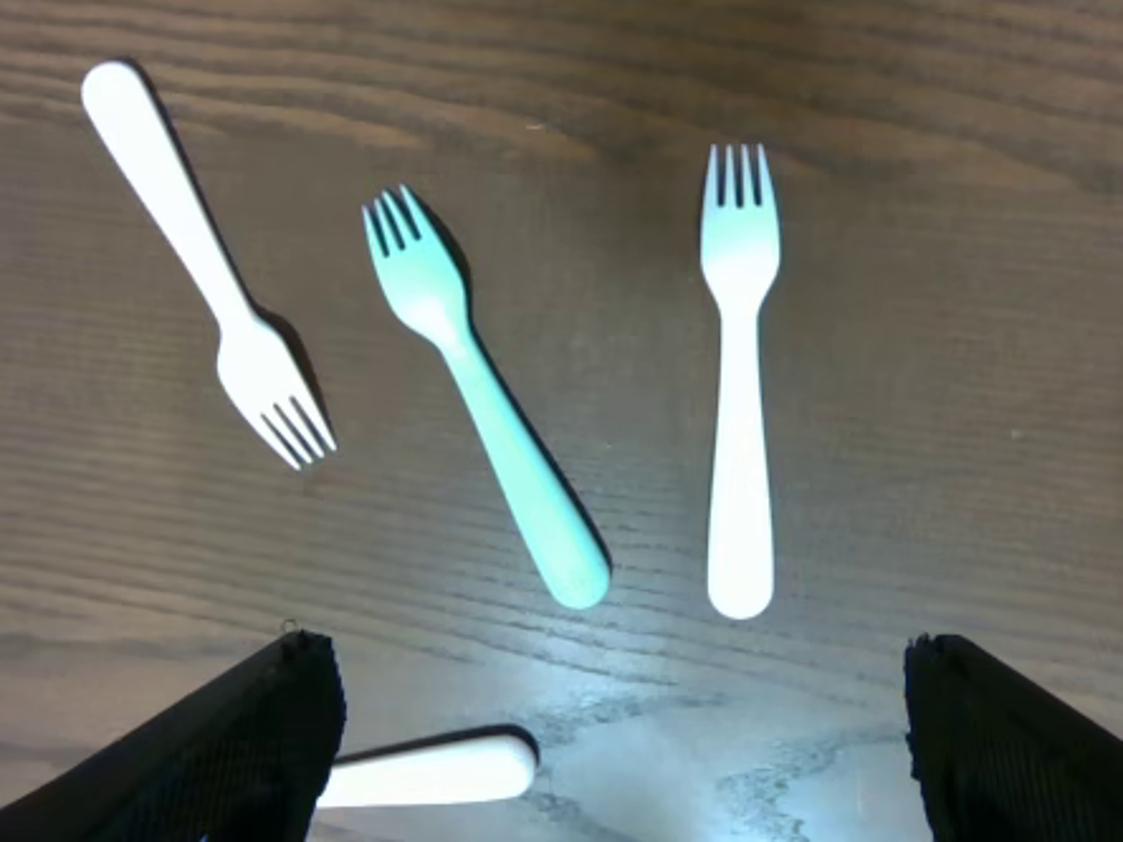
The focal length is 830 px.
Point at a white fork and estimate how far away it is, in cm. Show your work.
Location: (261, 375)
Edges: (104, 63), (303, 461)
Size in pixels = sqrt((303 - 104)^2 + (461 - 63)^2) = 445 px
True size ≈ 15.9 cm
Distance = focal length * true size / size in pixels = 830 * 15.9 / 445 = 29.7 cm
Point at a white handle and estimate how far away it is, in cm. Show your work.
Location: (120, 104)
Edges: (99, 67), (241, 315)
Size in pixels = sqrt((241 - 99)^2 + (315 - 67)^2) = 286 px
True size ≈ 10.2 cm
Distance = focal length * true size / size in pixels = 830 * 10.2 / 286 = 29.6 cm
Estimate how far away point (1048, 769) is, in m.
0.066
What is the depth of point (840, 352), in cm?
28.0
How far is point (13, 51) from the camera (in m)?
0.296
